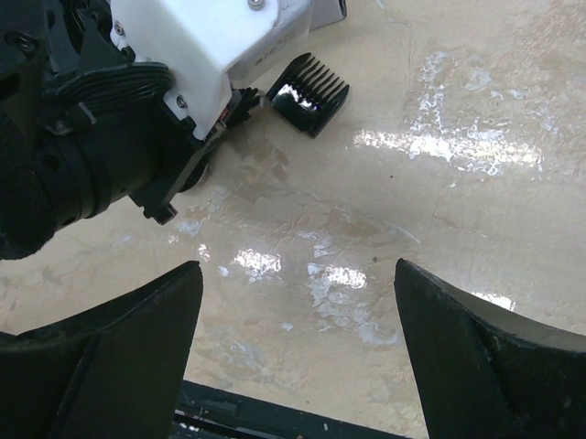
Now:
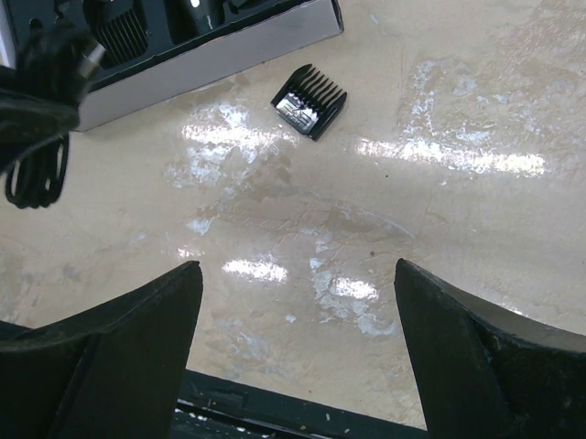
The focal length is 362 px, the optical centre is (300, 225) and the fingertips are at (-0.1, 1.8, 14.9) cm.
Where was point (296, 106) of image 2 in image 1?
[294, 99]
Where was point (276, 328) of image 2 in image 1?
[272, 337]
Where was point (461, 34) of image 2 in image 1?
[475, 22]
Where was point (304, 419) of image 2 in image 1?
[301, 429]
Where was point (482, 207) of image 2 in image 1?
[493, 211]
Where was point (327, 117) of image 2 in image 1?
[328, 112]
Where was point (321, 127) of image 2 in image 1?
[321, 123]
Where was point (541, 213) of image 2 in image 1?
[556, 218]
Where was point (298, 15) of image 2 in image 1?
out of view
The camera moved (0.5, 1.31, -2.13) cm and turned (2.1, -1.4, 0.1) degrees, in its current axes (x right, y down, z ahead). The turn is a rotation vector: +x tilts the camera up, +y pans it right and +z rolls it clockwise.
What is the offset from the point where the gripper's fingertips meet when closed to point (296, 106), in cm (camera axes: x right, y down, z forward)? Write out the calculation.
Match in image 1: (294, 99)
Lens distortion: small
Without the rotation = (294, 99) rotated by (-2.1, 1.4, -0.1) degrees = (303, 114)
Shift in y = 114 − 106 = 8 px, too small to triangulate
Depth by eye ≈ 29.2 cm
Right of the camera = (x − centre x) × depth / focal length = (296 − 300) × 29.2 / 362 = -0.3 cm
Down from the camera = (y − centre y) × depth / focal length = (106 − 225) × 29.2 / 362 = -9.6 cm
Offset = (right, down, depth) − fingertips = (-0.3, -9.6, 29.2) − (-0.1, 1.8, 14.9) = (-0.2, -11.4, 14.3) cm
Is that point where the fingertips would close? no
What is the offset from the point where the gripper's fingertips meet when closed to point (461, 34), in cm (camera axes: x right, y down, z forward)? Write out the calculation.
Match in image 1: (475, 22)
Lens distortion: small
Without the rotation = (475, 22) rotated by (-2.1, 1.4, -0.1) degrees = (482, 36)
Shift in x = 482 − 461 = 21 px
Pixels from centre = 482 − 300 = 182 px
Depth = (focal length × move right − pixels from centre × move ahead) / shift = (362 × 0.5 − 182 × (-2.13)) / 21 = (181 − (-387.66)) / 21 = 568.66 / 21 = 27.1 cm
Right of the camera ≈ 12.2 cm
Down from the camera ≈ -14.5 cm
Offset = (right, down, depth) − fingertips = (12.2, -14.5, 27.1) − (-0.1, 1.8, 14.9) = (12.3, -16.3, 12.2) cm
Is that point where the fingertips would close? no
